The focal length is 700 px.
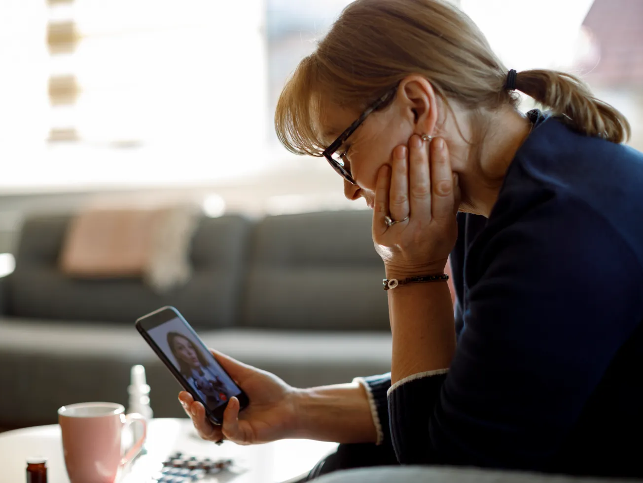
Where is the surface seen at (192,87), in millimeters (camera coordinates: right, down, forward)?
(-639, -763, 3465)

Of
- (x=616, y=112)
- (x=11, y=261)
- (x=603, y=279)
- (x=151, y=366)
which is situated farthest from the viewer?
(x=11, y=261)

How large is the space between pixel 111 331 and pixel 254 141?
1278mm

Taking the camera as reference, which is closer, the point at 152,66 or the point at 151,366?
the point at 151,366

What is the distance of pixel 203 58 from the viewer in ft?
11.3

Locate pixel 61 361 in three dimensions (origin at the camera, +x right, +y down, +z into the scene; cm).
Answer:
(-80, 37, 216)

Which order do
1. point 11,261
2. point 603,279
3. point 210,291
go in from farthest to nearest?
point 11,261, point 210,291, point 603,279

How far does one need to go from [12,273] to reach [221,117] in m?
1.20

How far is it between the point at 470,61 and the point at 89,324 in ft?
7.22

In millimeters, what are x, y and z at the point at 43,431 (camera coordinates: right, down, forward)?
(-496, 339, 1249)

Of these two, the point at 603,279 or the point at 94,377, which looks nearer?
the point at 603,279

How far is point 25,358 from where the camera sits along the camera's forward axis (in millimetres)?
2208

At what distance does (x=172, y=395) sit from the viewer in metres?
2.00

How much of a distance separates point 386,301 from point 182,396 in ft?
4.53

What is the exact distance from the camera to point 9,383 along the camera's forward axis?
87.5 inches

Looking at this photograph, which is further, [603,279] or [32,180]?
[32,180]

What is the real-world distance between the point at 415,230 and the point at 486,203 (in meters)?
0.10

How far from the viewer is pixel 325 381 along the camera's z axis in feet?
6.23

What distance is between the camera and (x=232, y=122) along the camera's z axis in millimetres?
3417

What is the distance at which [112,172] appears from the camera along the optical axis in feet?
11.8

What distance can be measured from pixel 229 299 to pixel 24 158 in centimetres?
184

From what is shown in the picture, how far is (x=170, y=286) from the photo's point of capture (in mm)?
2675

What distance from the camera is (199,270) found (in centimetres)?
269
